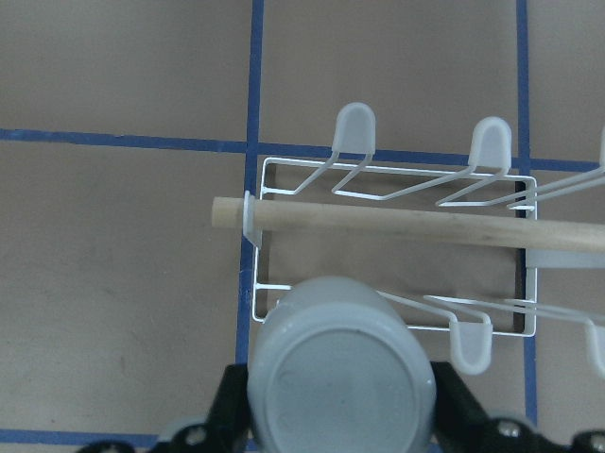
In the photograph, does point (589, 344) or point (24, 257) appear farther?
point (24, 257)

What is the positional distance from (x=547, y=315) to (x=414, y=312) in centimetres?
11.2

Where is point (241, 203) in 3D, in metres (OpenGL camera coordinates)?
(-0.027, 0.010, -0.189)

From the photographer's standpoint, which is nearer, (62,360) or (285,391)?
(285,391)

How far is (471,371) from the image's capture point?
8.02 inches

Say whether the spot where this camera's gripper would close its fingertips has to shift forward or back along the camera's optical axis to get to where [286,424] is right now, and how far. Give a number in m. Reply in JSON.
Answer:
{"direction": "back", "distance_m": 0.026}

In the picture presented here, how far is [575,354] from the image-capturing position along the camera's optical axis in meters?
0.36

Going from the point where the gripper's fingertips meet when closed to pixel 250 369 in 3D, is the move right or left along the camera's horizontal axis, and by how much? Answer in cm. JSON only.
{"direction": "left", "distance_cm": 2.9}

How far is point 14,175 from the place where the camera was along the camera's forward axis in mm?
356

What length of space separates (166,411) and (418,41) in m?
0.37

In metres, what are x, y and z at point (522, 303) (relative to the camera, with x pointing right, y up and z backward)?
(0.180, -0.064, -0.363)

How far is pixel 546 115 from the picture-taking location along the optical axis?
0.38 m

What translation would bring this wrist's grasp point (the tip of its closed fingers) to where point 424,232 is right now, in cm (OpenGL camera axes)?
(4.1, 5.5, -3.1)

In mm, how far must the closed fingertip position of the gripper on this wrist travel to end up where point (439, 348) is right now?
226

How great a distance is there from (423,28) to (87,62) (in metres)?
0.29

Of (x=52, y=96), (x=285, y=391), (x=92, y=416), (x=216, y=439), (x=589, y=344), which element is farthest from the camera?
(x=52, y=96)

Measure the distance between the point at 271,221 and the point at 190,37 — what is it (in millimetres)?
260

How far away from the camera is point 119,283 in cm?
35.2

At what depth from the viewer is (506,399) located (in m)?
0.36

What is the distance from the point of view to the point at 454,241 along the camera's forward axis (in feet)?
0.64

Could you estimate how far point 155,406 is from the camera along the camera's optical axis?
0.34 meters

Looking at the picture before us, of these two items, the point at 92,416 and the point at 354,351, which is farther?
the point at 92,416

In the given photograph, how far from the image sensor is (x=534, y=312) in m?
0.36

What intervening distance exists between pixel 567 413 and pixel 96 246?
1.336 ft

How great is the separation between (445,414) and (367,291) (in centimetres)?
4.8

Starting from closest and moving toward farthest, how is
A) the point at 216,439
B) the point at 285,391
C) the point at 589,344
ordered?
the point at 216,439, the point at 285,391, the point at 589,344

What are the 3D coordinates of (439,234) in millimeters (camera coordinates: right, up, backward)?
(59, -3, -192)
